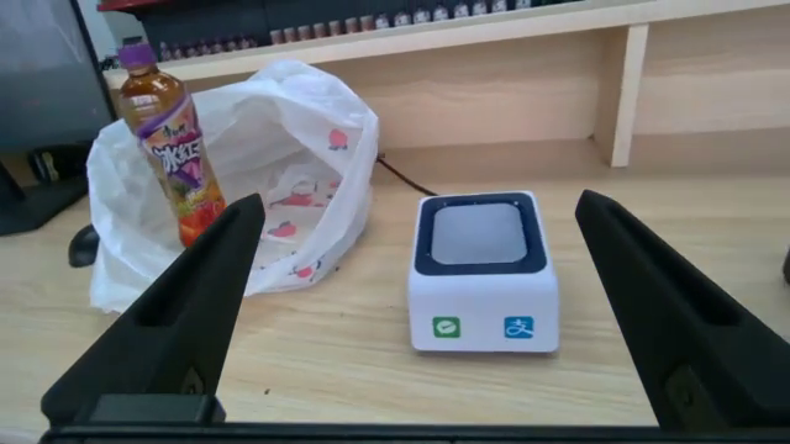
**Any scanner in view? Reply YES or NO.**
YES

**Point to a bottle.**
(173, 142)

